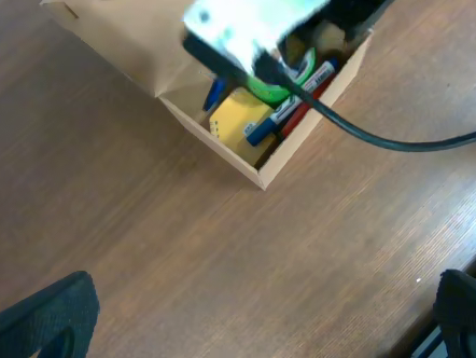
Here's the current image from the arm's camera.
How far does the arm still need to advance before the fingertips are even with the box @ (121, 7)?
approx. 13.5in
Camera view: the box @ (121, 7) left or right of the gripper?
left
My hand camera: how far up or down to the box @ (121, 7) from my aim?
2.4in up
